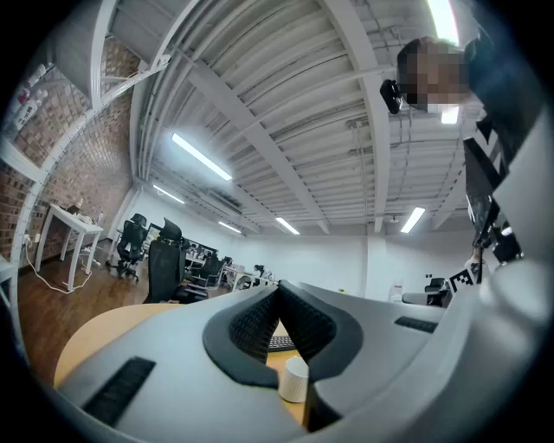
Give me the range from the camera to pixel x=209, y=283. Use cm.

~229.2 centimetres

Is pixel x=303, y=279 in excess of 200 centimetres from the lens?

yes

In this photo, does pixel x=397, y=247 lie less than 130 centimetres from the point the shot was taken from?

no

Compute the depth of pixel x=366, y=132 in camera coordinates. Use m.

~1.407 metres

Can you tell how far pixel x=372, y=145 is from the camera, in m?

~1.538 metres

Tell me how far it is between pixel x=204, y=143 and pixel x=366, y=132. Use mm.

~2732 millimetres

